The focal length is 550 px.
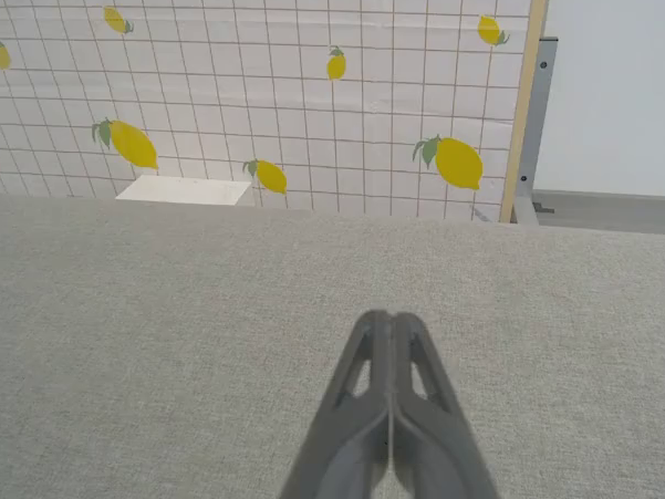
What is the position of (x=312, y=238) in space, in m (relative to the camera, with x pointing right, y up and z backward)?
(-0.014, 0.007, -0.390)

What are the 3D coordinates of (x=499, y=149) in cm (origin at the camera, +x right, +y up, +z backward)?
(25.2, 15.0, -81.8)

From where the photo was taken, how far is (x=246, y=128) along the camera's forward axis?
89.8cm

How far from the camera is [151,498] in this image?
0.735 feet

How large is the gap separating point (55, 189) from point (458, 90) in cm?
75.1

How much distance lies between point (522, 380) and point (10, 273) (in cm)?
32.7

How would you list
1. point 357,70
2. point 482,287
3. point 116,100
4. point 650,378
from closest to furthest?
point 650,378 < point 482,287 < point 357,70 < point 116,100

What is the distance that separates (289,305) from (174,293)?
7.2 cm

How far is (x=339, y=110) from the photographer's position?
0.846 m

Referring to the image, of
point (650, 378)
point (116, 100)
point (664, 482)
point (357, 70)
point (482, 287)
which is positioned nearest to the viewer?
point (664, 482)

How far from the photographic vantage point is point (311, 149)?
89.1 cm

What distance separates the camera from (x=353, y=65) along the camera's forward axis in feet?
2.644

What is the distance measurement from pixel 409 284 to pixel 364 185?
22.76 inches

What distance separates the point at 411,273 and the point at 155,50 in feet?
2.235

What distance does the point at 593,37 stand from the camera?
86.0 centimetres

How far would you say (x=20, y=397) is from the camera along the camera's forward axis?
27.2 centimetres

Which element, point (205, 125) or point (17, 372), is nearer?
point (17, 372)

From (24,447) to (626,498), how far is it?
264 mm

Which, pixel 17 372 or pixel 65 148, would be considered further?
pixel 65 148

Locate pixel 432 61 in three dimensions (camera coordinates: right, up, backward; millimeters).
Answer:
(141, 265, -776)

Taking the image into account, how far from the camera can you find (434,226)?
403 mm

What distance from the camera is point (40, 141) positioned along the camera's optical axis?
3.275 ft

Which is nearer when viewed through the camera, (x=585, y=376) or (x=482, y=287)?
(x=585, y=376)
